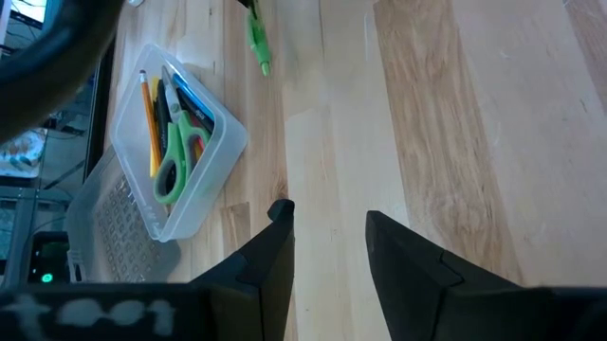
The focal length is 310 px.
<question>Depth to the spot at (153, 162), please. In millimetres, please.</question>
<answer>I'd estimate 334 millimetres.</answer>
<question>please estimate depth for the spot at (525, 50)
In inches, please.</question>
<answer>Roughly 6 inches from the viewpoint.</answer>
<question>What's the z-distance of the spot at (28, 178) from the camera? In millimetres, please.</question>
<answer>It's roughly 2834 millimetres from the lens.</answer>
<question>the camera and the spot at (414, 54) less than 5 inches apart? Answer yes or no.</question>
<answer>No</answer>
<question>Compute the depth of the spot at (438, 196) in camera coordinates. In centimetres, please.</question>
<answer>That's 16 centimetres.</answer>
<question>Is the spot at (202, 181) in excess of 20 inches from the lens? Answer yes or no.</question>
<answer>No</answer>
